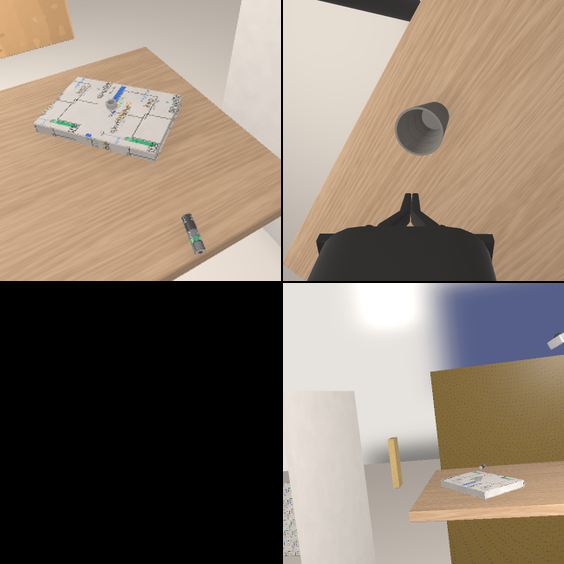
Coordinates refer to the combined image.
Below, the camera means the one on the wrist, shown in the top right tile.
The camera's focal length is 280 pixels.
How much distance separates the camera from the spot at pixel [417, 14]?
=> It's roughly 15.5 in from the lens.
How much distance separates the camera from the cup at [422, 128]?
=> It's roughly 16.7 in from the lens.
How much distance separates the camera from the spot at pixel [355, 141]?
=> It's roughly 19.3 in from the lens.
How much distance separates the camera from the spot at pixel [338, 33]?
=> It's roughly 47.3 in from the lens.
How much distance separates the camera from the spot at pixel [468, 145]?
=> It's roughly 17.0 in from the lens.
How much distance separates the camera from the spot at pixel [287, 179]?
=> It's roughly 61.3 in from the lens.
